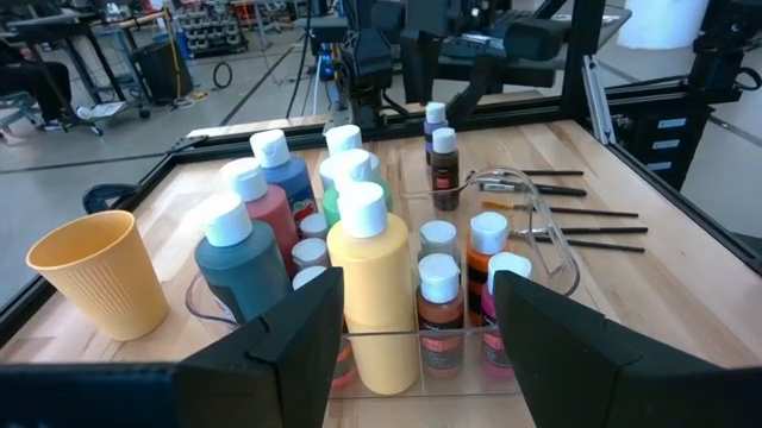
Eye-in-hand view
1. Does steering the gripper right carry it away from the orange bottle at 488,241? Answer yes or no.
no
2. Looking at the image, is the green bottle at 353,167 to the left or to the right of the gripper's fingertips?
left
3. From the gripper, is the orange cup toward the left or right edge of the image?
left
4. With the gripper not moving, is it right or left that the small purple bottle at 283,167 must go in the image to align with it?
right
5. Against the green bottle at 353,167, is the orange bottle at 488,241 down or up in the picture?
down
